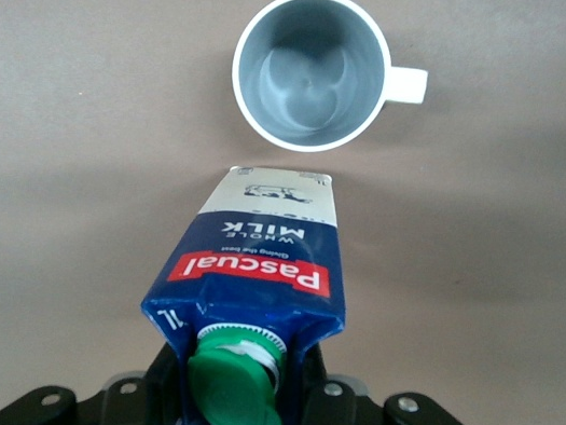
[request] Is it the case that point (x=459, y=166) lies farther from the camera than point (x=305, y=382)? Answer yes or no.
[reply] yes
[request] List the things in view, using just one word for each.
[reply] Mug, carton, gripper, table
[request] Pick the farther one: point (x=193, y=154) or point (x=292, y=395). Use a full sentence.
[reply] Checking point (x=193, y=154) against point (x=292, y=395), the farther from the camera turns out to be point (x=193, y=154).
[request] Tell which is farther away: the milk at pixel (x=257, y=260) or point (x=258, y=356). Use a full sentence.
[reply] Between the milk at pixel (x=257, y=260) and point (x=258, y=356), the one lying at greater depth is the milk at pixel (x=257, y=260).
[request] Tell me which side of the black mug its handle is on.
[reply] The mug is white; handle's on the right.
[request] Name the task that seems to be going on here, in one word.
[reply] Pouring
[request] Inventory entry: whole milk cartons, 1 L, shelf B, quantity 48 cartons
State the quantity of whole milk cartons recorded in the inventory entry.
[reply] The entry records 48 cartons of whole milk.
